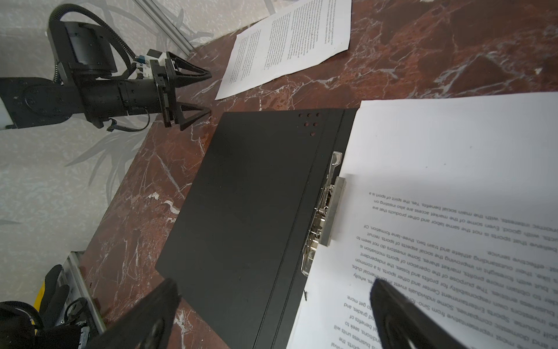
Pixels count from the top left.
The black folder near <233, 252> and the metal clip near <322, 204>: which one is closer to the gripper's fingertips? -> metal clip
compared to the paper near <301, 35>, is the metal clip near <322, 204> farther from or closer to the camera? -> closer
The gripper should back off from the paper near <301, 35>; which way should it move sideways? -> left
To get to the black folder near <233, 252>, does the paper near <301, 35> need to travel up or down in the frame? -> down
